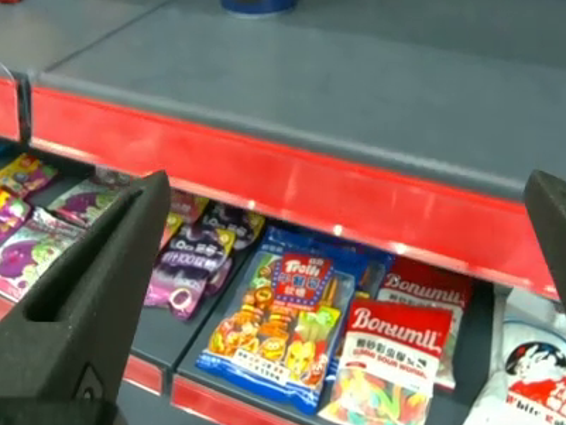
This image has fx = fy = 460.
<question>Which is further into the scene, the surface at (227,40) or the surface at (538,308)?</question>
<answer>surface at (538,308)</answer>
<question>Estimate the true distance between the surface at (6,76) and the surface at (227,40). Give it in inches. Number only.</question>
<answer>5.9</answer>
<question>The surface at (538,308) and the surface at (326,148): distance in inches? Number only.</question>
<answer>18.5</answer>
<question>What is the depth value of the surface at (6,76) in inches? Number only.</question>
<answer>12.4</answer>
